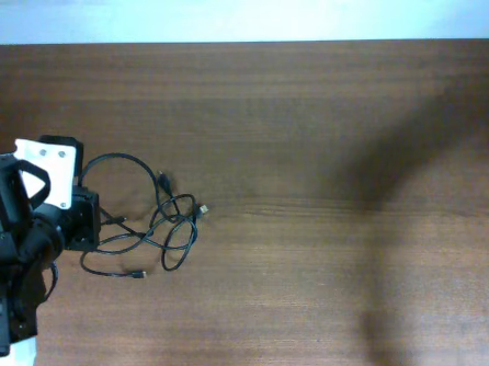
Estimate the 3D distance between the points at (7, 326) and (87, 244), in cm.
18.6
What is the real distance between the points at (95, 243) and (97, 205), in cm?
4.5
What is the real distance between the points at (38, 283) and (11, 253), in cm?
3.6
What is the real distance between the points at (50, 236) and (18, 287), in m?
0.108
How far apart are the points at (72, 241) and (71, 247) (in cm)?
0.8
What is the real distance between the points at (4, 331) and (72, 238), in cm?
18.6
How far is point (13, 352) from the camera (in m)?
0.398
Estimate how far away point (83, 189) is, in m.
0.635
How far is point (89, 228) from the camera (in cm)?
56.6
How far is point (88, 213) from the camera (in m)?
0.558
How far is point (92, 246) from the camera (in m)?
0.574
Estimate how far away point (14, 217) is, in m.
0.458
